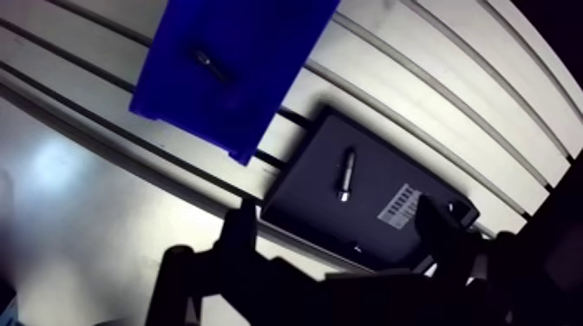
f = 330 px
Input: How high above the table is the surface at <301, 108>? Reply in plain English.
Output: It's 0.000 m up.
